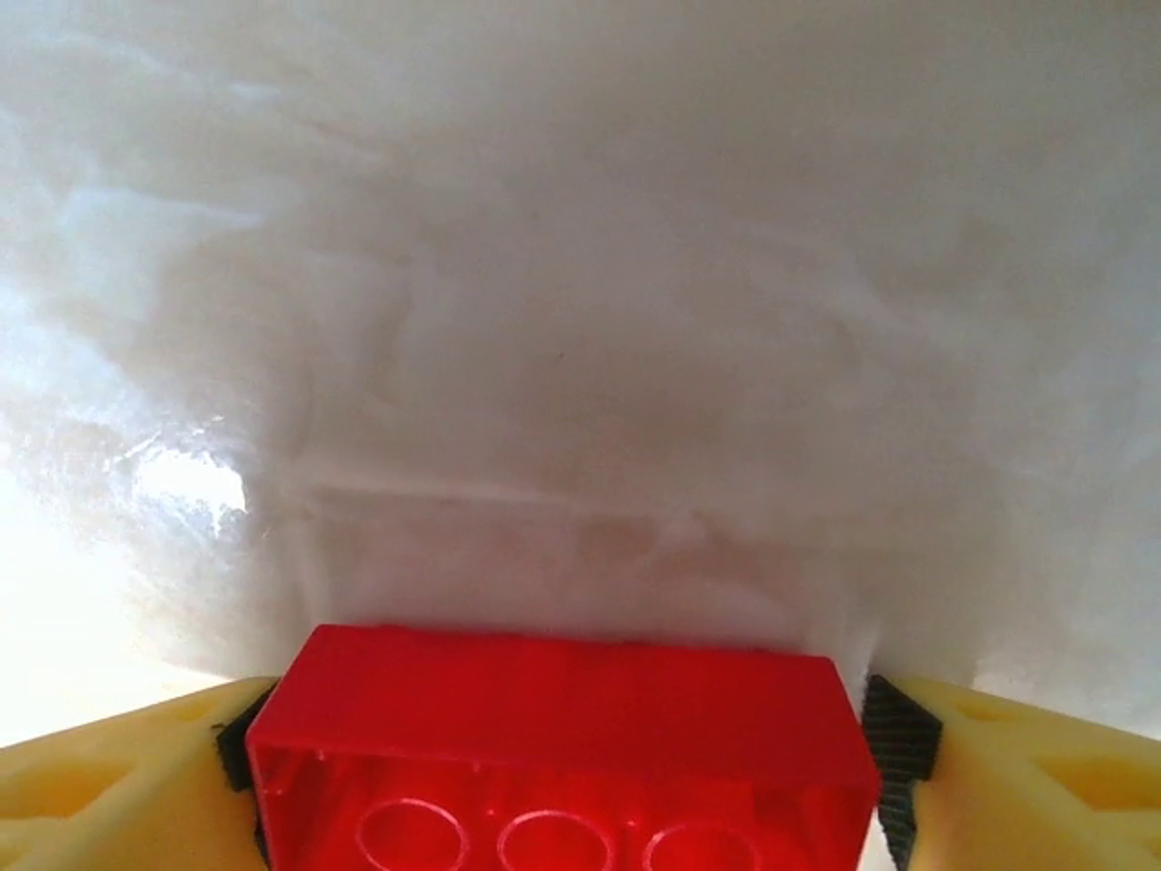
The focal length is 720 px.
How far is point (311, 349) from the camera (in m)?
0.08
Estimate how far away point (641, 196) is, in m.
0.07
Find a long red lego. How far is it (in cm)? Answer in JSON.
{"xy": [565, 735], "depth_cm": 7.5}
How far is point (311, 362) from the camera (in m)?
0.08
